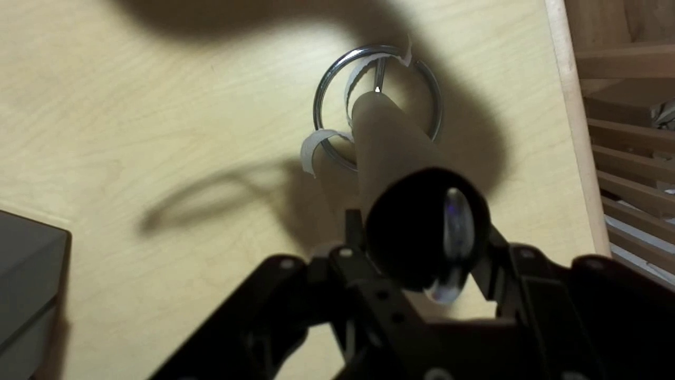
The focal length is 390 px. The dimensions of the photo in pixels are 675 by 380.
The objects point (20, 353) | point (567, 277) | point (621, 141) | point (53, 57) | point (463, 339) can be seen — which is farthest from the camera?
point (621, 141)

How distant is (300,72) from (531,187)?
0.945 feet

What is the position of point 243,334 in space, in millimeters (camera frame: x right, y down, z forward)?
(-22, 33, 89)

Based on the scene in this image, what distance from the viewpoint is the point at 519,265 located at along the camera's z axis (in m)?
0.119

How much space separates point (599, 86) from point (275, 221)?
111.2 cm

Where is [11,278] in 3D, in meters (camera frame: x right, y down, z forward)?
(-0.314, 0.084, 0.371)

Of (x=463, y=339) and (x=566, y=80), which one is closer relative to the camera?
(x=463, y=339)

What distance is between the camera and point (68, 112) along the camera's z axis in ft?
1.343

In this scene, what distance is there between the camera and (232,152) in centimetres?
42.4

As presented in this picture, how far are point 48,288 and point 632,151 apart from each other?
778 mm

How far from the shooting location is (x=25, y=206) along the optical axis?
446 millimetres

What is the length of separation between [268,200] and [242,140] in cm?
7.4

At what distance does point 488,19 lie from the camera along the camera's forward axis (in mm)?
382

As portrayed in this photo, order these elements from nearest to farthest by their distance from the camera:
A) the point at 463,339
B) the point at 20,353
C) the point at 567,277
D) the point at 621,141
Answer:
the point at 463,339 → the point at 567,277 → the point at 20,353 → the point at 621,141

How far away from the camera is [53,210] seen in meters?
0.447

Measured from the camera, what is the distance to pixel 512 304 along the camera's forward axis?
113 millimetres

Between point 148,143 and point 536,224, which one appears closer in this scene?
point 148,143

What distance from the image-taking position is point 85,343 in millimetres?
509

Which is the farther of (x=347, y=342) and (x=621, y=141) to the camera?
(x=621, y=141)

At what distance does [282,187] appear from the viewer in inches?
17.24

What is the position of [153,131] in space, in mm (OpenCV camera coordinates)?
(-201, -64, 415)

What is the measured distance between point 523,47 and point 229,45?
295mm

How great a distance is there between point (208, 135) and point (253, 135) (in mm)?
49
